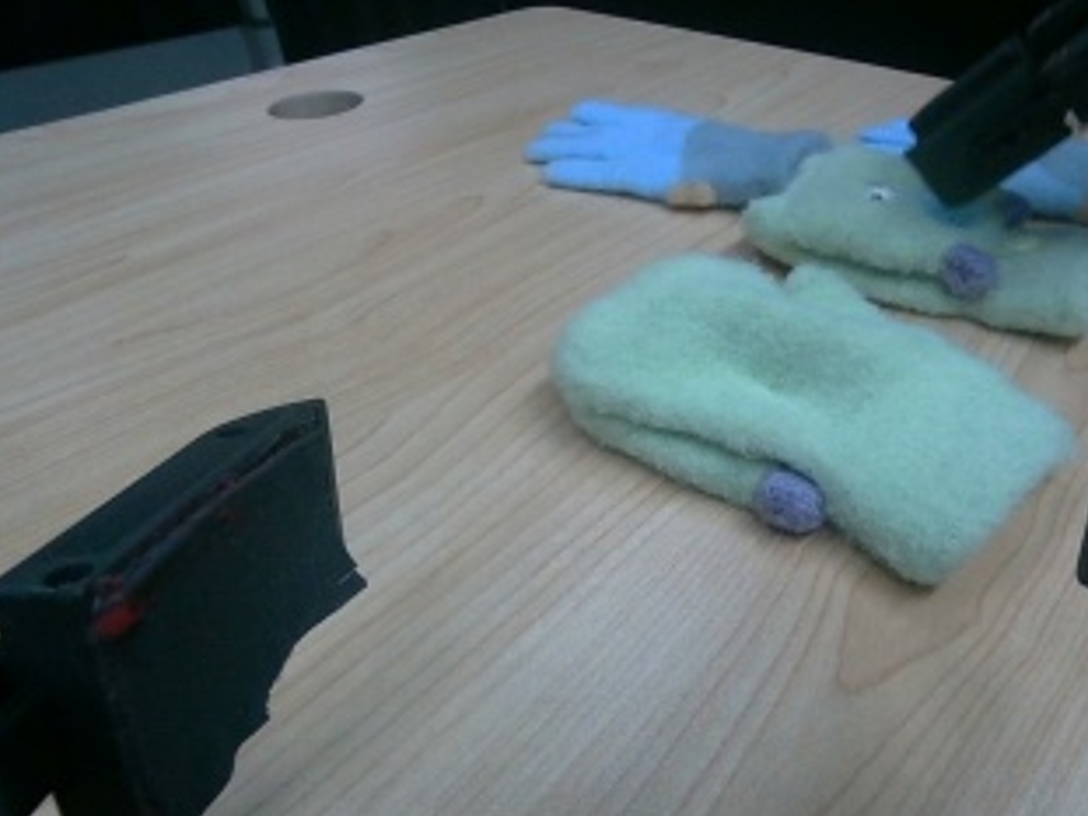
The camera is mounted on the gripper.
**Compute the real length of the plain mitten. Report lengths in centimeters.**
Roughly 11 cm.

**Give the depth of the plain mitten relative to the camera. Report lengths in centimeters.**
Close to 18 cm.

